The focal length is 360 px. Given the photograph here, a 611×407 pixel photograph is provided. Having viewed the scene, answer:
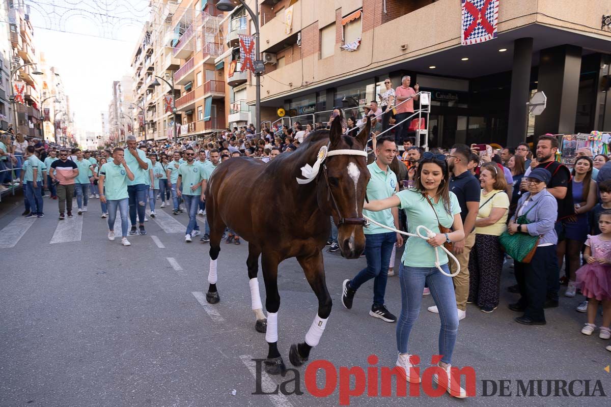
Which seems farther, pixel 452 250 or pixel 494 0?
pixel 494 0

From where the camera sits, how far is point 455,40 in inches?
452

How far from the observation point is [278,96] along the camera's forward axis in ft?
77.2

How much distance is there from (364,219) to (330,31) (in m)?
18.1

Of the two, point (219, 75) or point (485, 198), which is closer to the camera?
point (485, 198)

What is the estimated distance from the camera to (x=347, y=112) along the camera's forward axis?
13.9 m

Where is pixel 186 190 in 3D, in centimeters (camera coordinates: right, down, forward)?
(-305, -34, 906)

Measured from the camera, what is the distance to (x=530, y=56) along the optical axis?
35.4 ft

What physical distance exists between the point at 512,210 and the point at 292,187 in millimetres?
4504

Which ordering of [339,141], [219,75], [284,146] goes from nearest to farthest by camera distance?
[339,141] < [284,146] < [219,75]

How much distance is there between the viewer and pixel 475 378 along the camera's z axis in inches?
126

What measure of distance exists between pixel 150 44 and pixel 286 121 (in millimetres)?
7688

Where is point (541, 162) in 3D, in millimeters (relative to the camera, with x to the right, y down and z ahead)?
(3417, -601, 5141)

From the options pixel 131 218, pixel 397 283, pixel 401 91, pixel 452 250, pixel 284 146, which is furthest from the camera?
pixel 284 146

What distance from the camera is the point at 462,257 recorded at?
4562 mm

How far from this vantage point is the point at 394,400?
287cm

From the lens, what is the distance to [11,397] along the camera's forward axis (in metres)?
2.78

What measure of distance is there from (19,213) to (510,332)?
14393mm

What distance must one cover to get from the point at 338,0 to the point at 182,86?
123 feet

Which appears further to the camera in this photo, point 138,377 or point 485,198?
point 485,198

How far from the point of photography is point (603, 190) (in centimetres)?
433

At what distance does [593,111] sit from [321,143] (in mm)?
14401

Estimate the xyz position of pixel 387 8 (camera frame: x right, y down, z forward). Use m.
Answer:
(3.37, -8.02, 14.62)
